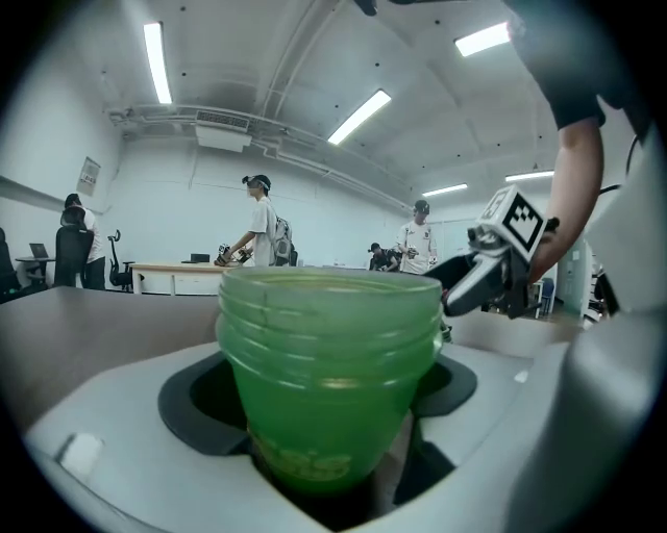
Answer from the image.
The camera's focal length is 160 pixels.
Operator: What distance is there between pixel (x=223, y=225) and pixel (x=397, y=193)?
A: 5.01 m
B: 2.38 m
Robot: A
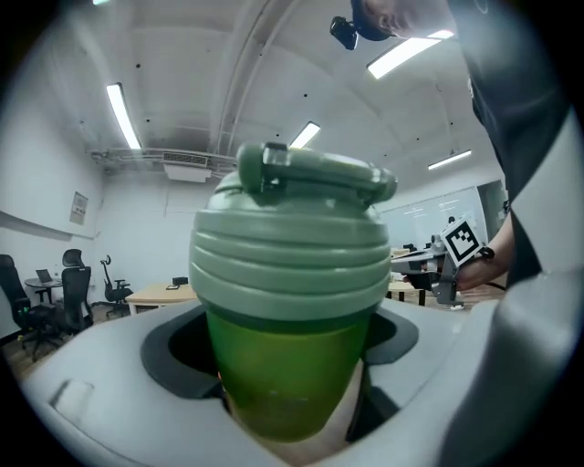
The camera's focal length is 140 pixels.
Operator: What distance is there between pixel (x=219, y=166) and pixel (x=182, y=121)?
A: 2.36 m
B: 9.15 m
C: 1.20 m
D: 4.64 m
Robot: C
